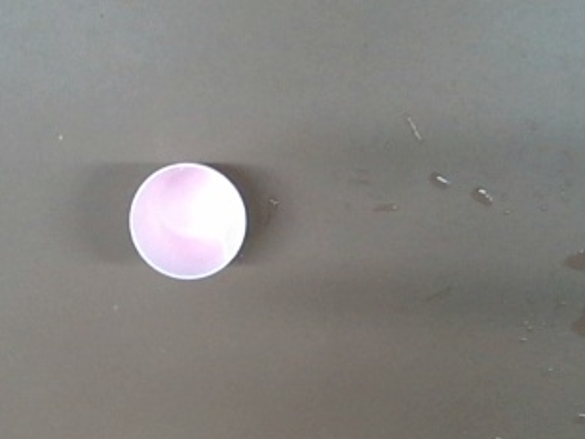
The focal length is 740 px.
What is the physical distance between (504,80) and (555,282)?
0.532 feet

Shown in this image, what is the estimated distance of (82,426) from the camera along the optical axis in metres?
0.590

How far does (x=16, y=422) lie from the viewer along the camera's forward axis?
0.584 m

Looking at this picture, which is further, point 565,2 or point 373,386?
point 373,386

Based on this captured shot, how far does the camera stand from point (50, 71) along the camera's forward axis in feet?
1.748

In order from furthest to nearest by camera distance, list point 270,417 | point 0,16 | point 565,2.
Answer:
point 270,417 > point 565,2 > point 0,16

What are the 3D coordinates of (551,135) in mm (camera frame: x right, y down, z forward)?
(189, -60, 577)

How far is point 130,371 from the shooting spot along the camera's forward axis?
1.917 ft

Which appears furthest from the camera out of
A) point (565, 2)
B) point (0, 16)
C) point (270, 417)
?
point (270, 417)

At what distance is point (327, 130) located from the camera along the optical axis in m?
0.561

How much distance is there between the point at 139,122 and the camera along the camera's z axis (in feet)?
1.794

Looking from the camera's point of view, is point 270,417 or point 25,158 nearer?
point 25,158

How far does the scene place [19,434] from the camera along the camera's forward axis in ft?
1.924

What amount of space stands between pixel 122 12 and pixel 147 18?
1.8cm

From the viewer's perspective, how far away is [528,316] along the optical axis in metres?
0.605

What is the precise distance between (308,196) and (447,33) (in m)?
0.151

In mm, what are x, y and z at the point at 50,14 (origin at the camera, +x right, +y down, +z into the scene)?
(-173, -146, 525)

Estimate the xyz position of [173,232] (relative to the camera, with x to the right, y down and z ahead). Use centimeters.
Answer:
(-9.0, 1.0, 55.2)

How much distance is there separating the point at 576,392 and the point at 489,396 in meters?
0.071

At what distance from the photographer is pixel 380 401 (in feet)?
1.999

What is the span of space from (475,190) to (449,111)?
0.064 meters

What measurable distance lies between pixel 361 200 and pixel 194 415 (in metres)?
0.222

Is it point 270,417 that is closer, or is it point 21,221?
point 21,221
